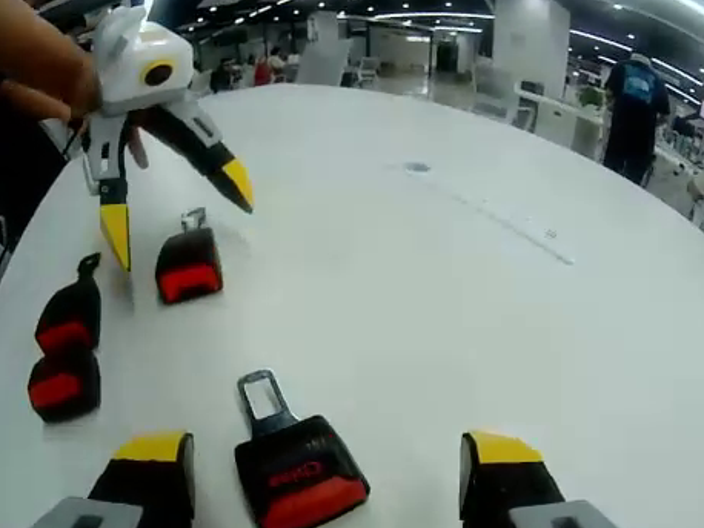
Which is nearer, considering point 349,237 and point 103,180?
point 103,180

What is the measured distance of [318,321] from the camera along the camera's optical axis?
22.6 centimetres

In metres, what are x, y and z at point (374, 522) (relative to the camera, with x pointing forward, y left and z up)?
(0.115, -0.014, -0.117)

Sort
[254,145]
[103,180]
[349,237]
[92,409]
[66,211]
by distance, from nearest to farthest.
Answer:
[92,409] < [103,180] < [349,237] < [66,211] < [254,145]

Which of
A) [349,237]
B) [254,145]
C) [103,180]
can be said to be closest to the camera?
[103,180]

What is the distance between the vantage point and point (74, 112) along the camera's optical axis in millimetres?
183

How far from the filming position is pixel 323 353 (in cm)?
20.2

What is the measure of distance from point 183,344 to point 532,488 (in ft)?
0.717

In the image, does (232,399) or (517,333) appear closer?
(232,399)

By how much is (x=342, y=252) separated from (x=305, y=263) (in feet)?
0.122

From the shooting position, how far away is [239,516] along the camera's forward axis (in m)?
0.111

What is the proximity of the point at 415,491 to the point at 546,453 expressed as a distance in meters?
0.083

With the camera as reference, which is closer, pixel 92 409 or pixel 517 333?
pixel 92 409

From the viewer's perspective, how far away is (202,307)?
0.234 meters

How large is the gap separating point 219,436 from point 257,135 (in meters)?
0.723

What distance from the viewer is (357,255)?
29.9 centimetres

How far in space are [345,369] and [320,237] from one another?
0.165 meters

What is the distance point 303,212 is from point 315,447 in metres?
0.289

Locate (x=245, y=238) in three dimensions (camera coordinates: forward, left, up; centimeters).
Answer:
(32.2, 10.9, 2.8)

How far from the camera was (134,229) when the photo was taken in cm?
35.3

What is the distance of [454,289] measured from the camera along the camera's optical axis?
26.2cm

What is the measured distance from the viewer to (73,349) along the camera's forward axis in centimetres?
16.0

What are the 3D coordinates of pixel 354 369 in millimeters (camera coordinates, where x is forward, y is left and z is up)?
(193, -2, -64)
